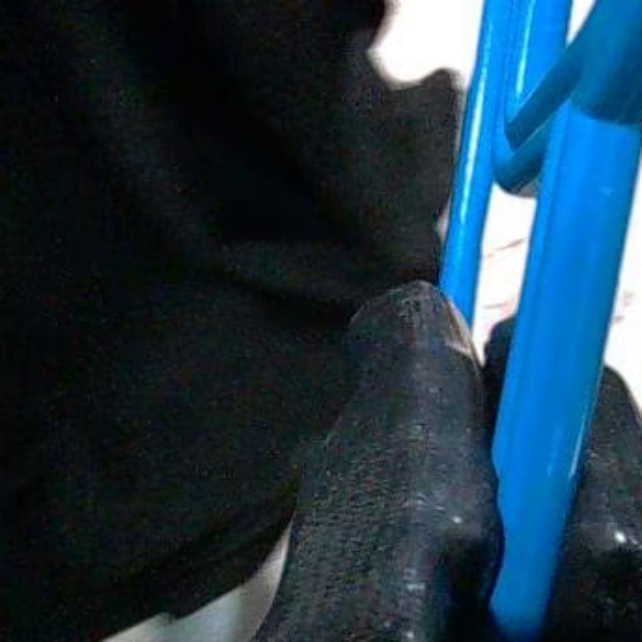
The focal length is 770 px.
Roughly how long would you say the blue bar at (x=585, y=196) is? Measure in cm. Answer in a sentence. I'd say 4.0 centimetres.
